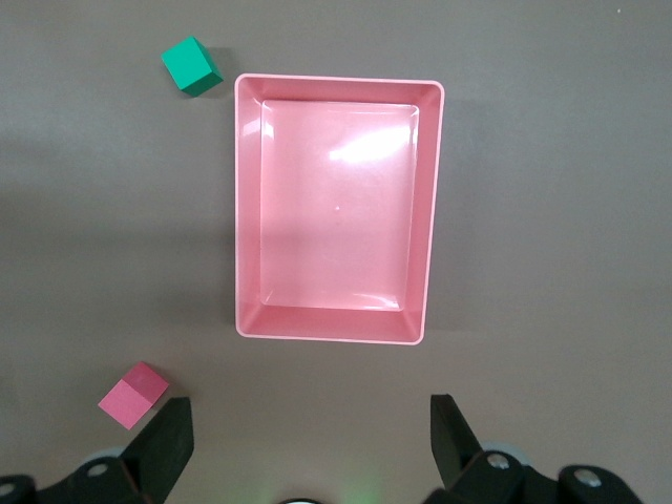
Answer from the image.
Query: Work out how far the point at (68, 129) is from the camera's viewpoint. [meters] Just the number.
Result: 0.572
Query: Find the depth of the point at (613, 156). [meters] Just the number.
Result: 0.563
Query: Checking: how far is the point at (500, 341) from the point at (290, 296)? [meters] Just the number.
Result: 0.329
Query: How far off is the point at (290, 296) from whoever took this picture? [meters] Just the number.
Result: 0.616
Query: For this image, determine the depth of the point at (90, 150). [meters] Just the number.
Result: 0.577
